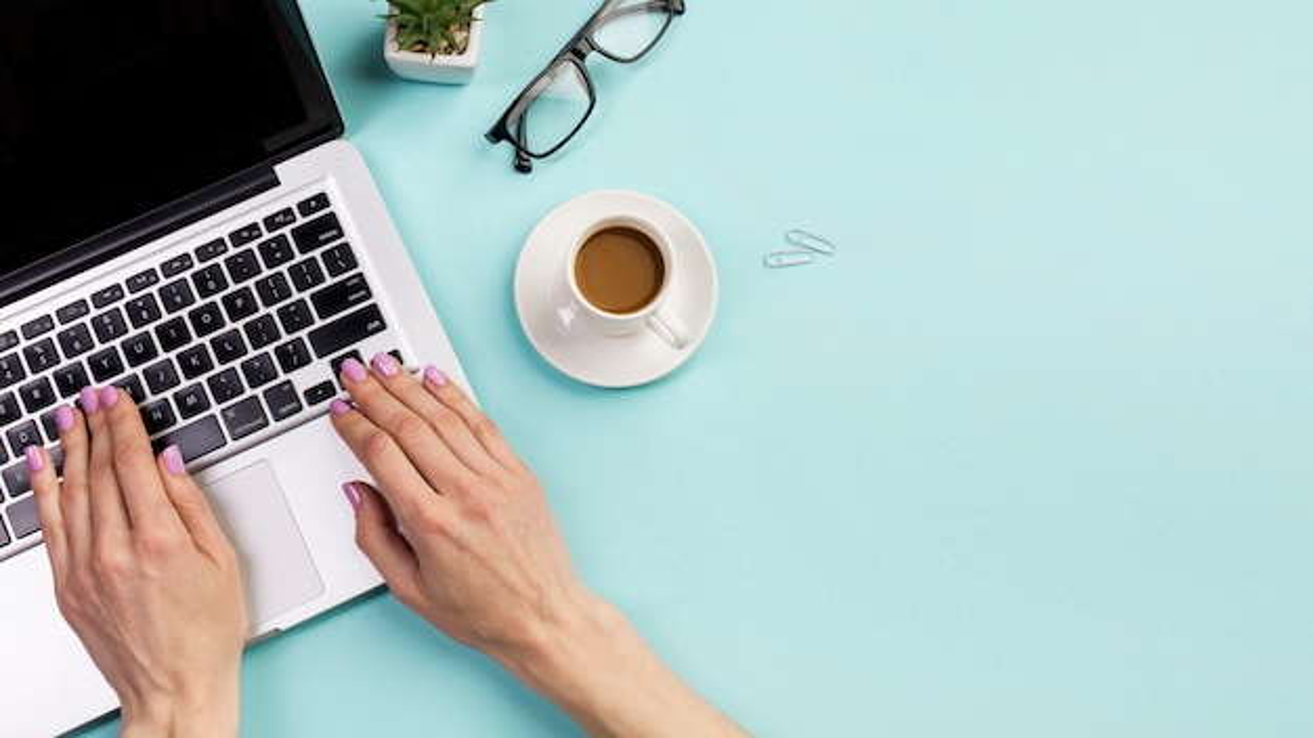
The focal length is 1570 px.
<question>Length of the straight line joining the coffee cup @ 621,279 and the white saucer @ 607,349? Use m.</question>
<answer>around 0.039 meters</answer>
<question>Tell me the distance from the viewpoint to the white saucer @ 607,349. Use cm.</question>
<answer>around 83.2 centimeters</answer>
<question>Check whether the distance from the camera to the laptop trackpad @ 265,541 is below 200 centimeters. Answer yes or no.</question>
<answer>yes</answer>
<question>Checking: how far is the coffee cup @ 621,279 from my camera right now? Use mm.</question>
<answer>around 818 millimeters</answer>
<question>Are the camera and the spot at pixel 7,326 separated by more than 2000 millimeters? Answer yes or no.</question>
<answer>no</answer>
